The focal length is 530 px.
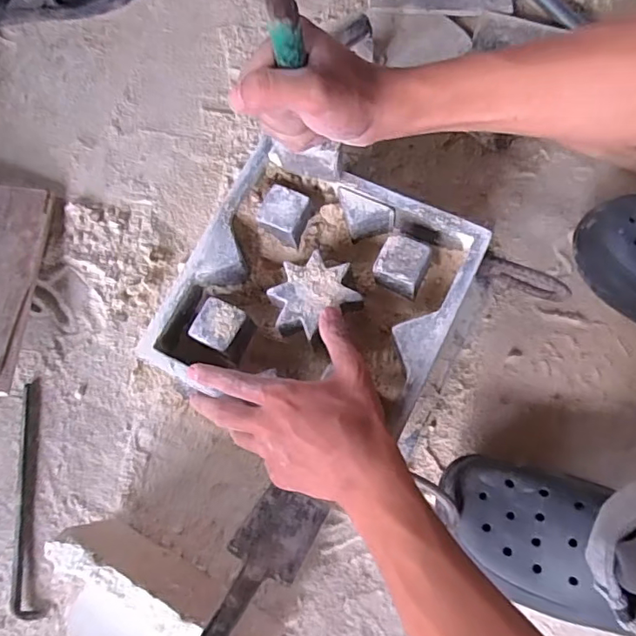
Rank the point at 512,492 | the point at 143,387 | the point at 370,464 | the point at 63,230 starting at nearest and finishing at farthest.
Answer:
the point at 370,464, the point at 512,492, the point at 143,387, the point at 63,230

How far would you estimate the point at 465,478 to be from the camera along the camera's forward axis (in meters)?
0.452

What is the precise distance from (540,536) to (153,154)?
23.06 inches

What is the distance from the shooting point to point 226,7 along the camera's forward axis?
70.6 cm

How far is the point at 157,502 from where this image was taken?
540mm

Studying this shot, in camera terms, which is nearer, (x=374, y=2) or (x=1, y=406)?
(x=1, y=406)

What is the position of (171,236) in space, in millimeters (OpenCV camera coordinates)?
(-170, -95, 624)

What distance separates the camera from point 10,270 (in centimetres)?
59.2

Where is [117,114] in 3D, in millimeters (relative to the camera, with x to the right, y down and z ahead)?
(-251, -255, 678)

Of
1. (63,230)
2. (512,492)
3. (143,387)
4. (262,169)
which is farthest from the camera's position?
(63,230)

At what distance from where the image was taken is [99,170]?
65.8 centimetres

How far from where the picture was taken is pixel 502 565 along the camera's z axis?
434 millimetres

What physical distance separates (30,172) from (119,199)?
0.410 feet

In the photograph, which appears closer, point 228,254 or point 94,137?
point 228,254

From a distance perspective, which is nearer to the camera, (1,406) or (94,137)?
(1,406)

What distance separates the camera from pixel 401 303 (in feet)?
1.587

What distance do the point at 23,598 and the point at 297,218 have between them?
451 mm

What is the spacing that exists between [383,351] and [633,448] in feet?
0.861

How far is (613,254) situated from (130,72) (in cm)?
61.4

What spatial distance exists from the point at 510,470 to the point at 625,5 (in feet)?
2.098

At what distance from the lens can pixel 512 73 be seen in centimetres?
32.7

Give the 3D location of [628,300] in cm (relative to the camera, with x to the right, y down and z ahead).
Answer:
(30.6, -1.7, 52.0)

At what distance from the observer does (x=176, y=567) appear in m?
0.493
